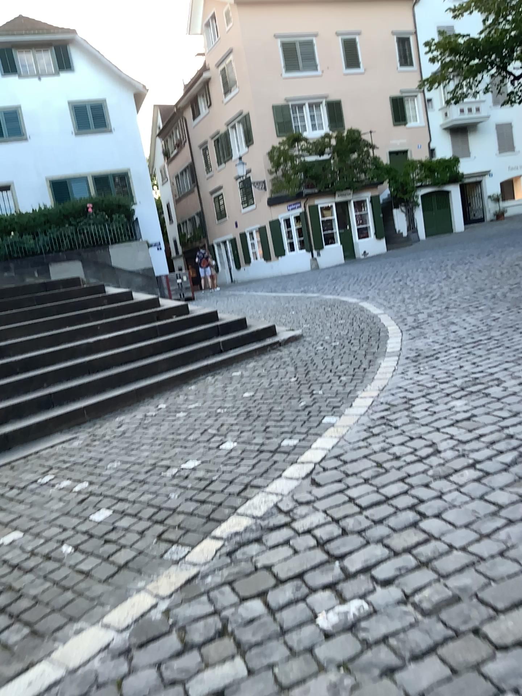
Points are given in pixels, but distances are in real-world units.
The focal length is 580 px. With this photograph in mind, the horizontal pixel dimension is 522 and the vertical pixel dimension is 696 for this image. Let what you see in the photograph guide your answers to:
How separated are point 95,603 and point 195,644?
56cm

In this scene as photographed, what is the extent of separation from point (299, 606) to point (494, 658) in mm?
681

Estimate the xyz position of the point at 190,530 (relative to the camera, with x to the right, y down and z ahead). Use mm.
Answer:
(-338, 924, 2822)

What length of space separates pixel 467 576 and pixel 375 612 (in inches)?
14.0

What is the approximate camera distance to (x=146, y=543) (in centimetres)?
275

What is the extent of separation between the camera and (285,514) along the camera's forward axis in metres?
2.81

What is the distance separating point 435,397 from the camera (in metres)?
4.10

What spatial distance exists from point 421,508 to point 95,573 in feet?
4.84

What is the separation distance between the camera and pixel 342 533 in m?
2.52

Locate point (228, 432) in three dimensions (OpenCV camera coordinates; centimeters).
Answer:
(-23, 67, 424)

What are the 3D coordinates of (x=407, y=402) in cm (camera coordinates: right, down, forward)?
(105, 44, 411)

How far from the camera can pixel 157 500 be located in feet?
10.5

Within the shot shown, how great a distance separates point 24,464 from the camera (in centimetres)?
418

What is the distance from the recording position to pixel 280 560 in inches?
95.0

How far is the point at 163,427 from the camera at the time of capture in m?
4.64

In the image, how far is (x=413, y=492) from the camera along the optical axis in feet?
9.04

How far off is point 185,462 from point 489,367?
2474 millimetres
